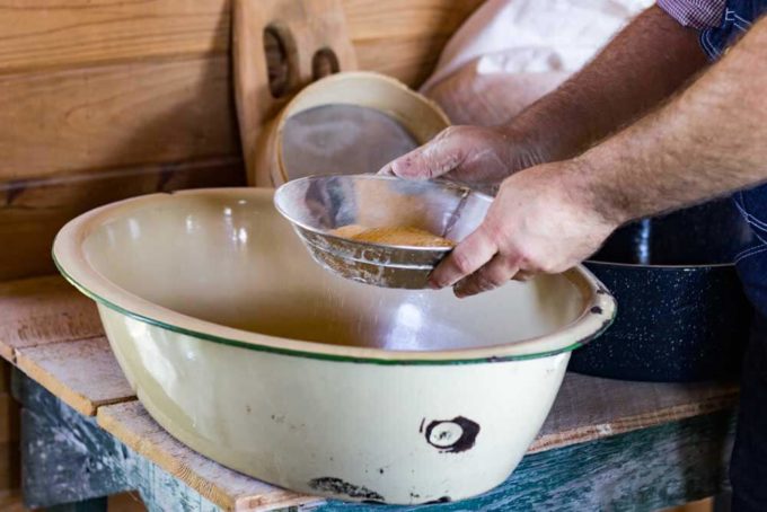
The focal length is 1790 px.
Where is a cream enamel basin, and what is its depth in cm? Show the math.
Location: (320, 351)
Opposite edges: (59, 265), (546, 414)
Apparent span = √((546 − 59)² + (414 − 265)²) = 509 px
Real span ≈ 46.0 cm
Distance = focal length × real span / apparent span = 1790 × 46.0 / 509 = 161.8 cm
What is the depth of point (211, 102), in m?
2.220
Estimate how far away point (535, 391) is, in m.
1.595
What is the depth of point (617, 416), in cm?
184.0
